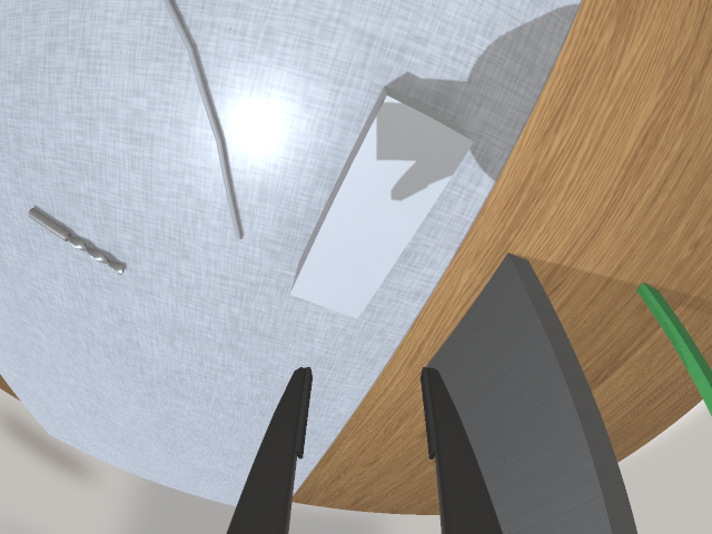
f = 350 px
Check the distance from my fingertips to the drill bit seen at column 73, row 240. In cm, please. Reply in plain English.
Straight-line range from the fingertips to the drill bit seen at column 73, row 240: 24.2 cm.
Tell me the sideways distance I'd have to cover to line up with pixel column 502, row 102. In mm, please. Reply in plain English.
For the fingers to line up with pixel column 502, row 102, the hand should shift 66 mm to the right.
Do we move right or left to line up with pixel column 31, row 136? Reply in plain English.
In this image, pixel column 31, row 136 sits on the gripper's left.
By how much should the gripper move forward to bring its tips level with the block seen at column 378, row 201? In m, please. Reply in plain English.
In the pointing direction, the distance still to close between the jaws and the block seen at column 378, row 201 is 0.080 m.
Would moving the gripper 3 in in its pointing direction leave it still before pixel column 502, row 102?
yes
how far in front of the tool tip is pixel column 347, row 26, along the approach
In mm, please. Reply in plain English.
In the pointing direction, the distance still to close between the jaws and pixel column 347, row 26 is 107 mm.
